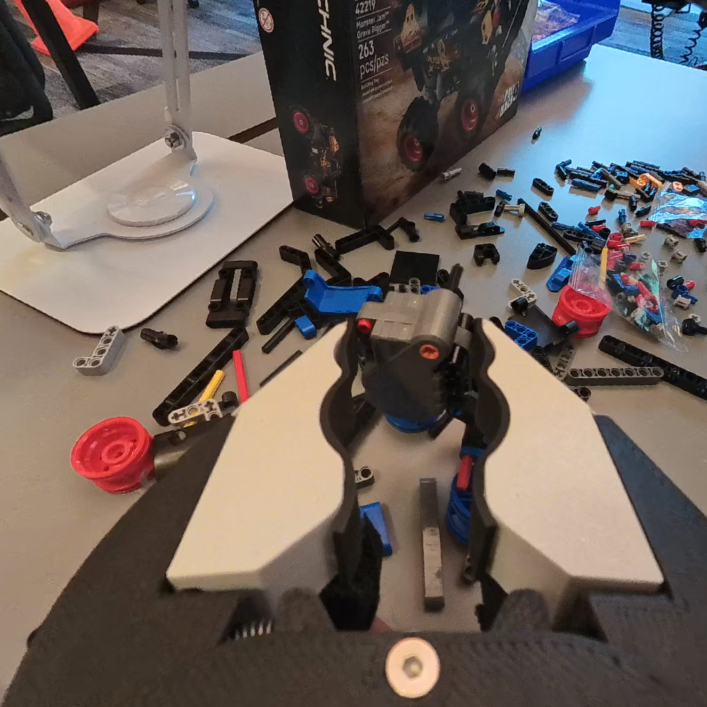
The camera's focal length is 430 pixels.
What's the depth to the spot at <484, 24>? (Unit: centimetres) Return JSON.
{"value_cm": 32.6}
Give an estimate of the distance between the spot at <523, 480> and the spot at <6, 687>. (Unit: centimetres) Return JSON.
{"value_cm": 21.1}
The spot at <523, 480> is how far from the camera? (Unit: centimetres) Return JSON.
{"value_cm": 7.2}
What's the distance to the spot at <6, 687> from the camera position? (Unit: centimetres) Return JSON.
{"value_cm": 17.5}
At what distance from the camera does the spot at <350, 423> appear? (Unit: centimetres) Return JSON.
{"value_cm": 11.0}
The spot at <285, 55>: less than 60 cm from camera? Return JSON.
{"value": true}
